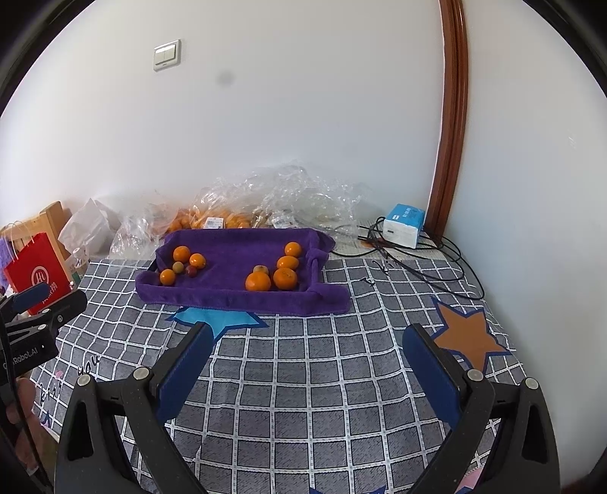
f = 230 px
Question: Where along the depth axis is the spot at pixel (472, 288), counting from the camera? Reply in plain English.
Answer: Maybe 0.426 meters.

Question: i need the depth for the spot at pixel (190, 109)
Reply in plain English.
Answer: 0.481 meters, roughly.

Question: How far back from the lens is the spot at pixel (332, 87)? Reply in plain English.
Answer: 0.477 meters or so.

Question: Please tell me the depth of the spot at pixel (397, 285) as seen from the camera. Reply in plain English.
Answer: About 0.418 meters from the camera.

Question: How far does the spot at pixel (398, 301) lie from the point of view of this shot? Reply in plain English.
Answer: About 0.380 meters from the camera.

